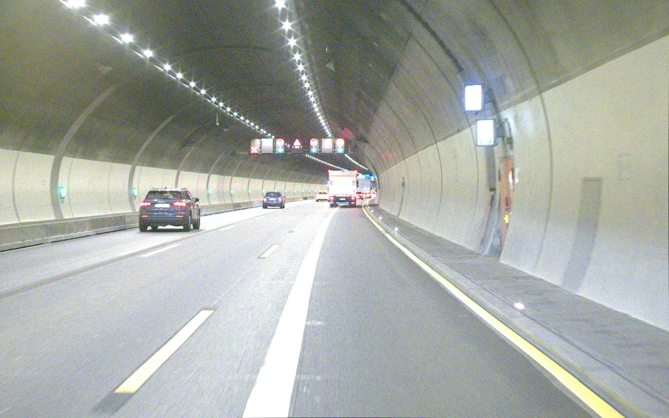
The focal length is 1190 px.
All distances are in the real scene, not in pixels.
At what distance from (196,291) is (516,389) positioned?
328 inches

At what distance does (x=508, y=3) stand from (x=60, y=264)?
30.0ft

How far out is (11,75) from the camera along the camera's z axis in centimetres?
4107

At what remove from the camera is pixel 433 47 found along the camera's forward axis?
29.4 metres

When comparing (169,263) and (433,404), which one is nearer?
(433,404)

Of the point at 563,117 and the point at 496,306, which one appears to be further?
the point at 563,117

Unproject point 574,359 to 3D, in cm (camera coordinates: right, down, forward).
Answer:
(214, 136, 1055)

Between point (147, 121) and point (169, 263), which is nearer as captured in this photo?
point (169, 263)

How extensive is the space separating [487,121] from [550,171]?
7.57 meters

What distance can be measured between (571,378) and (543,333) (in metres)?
2.57

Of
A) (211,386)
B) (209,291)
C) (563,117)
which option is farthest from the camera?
(563,117)

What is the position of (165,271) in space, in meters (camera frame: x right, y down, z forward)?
(-2.92, 1.16, 20.89)

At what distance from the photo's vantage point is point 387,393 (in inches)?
351

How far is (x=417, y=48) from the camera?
31857 millimetres

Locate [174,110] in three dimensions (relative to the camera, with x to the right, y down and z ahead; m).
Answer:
(-9.51, -5.63, 72.09)

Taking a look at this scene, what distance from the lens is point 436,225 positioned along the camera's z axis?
142ft

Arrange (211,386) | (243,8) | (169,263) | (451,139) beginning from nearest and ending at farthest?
(211,386) < (169,263) < (451,139) < (243,8)

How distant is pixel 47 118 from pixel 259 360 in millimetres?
40837

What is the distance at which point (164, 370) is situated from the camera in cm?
973

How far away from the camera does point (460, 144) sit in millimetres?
35314

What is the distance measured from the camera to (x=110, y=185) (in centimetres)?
6652

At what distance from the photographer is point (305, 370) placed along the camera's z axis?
992cm

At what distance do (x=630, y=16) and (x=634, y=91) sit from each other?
1.08 metres
